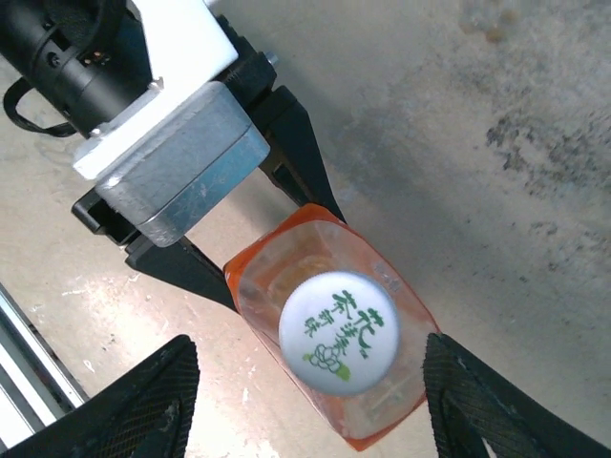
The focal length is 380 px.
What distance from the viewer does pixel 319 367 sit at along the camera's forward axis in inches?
3.63

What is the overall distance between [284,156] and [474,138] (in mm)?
219

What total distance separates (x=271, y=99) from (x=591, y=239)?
0.290 m

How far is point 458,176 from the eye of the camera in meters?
0.312

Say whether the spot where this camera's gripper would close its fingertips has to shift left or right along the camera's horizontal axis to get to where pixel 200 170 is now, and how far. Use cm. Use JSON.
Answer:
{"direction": "left", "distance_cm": 2.9}

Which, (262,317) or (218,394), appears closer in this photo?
(262,317)

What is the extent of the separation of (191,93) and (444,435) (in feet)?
0.339

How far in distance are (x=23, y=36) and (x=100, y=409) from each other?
158mm

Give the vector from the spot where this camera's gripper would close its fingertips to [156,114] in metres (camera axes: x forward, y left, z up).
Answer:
(0.000, 0.040, 0.062)

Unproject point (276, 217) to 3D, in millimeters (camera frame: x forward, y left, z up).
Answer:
(308, 24, 8)

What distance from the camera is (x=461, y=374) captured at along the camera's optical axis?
0.240 ft

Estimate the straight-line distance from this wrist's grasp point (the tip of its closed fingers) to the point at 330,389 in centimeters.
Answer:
1.0

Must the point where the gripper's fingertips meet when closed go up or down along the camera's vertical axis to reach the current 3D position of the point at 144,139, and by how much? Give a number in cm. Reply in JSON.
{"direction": "up", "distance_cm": 5.4}

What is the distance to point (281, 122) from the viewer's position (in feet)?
0.542

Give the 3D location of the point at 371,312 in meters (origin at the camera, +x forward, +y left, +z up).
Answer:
(0.091, -0.016, -0.021)

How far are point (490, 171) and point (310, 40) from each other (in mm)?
196

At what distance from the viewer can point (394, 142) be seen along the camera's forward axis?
12.56 inches

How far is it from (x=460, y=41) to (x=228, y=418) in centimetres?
37.4

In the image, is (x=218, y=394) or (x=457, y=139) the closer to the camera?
(x=218, y=394)

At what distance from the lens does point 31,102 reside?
332mm

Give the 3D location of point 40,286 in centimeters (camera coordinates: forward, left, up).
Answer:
(30.0, 21.5, -4.9)

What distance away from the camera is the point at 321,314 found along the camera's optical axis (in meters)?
0.093

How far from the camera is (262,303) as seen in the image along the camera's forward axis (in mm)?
150

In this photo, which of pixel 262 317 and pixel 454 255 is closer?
pixel 262 317

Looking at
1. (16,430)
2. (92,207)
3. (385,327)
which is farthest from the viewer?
(16,430)

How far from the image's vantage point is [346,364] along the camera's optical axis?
0.299 ft

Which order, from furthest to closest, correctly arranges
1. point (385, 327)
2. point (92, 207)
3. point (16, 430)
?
point (16, 430) > point (92, 207) > point (385, 327)
